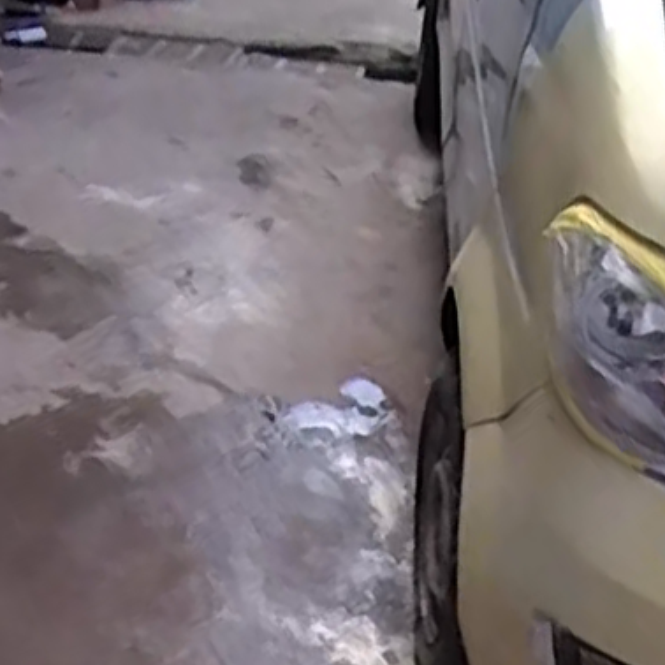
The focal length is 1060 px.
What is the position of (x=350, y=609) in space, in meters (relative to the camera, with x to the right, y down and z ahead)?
(0.038, 0.573, 2.154)

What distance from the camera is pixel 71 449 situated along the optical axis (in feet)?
8.45

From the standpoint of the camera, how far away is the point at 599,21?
125.5 cm

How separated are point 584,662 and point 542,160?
63.5 cm

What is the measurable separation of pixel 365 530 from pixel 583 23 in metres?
1.35

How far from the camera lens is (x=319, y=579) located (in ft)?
7.32

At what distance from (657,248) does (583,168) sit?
0.21 m

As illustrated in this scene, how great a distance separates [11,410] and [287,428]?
0.71 m

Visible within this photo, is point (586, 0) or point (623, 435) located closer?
point (623, 435)

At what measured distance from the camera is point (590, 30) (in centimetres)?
127.8

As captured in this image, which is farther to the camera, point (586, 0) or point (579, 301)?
point (586, 0)

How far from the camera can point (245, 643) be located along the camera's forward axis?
2.05m

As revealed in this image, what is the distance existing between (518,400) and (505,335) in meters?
0.10

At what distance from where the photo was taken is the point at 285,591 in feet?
7.20

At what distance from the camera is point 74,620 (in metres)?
2.06

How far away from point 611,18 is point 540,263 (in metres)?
0.28

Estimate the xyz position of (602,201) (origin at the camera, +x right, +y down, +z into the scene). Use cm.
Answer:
(28.4, -13.5, 116.9)

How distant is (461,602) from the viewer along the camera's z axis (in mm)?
1581

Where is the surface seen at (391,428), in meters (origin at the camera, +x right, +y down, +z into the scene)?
(0.155, 0.259, 2.829)

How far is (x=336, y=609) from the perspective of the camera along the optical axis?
215.0cm
